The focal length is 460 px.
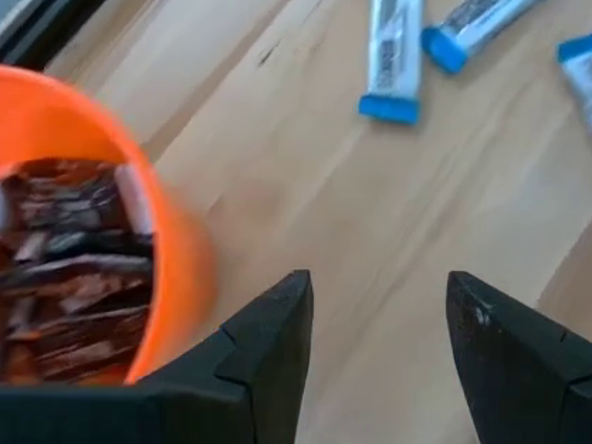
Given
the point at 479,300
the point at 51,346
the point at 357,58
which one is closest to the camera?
the point at 479,300

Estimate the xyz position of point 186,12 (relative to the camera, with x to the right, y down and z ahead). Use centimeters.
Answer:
(-6.8, -13.2, 29.3)

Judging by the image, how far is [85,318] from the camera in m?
0.218

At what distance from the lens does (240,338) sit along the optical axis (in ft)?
0.239

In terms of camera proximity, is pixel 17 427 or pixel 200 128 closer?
pixel 17 427

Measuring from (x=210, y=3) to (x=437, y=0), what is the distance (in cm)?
14.2

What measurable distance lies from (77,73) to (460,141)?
0.238 metres

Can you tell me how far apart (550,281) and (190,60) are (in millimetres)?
249

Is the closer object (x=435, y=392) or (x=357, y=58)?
(x=435, y=392)

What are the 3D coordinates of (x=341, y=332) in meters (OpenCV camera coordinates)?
(0.026, 0.061, 0.254)

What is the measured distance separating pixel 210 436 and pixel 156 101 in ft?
0.888

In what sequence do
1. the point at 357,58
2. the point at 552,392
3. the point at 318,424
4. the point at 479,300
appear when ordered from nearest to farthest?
1. the point at 552,392
2. the point at 479,300
3. the point at 318,424
4. the point at 357,58

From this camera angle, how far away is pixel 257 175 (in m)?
0.273

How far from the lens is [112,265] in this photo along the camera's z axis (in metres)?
0.201

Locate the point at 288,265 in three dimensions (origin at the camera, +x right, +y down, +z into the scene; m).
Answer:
(-0.003, 0.025, 0.263)

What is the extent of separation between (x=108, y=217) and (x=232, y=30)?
5.96 inches

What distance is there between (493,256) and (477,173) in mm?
48

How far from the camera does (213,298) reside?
263mm

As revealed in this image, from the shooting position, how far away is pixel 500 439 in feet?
0.249

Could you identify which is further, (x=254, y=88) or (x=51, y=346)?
(x=254, y=88)

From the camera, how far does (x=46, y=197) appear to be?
0.200m

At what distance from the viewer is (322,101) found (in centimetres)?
27.4

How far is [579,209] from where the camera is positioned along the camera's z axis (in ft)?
0.807
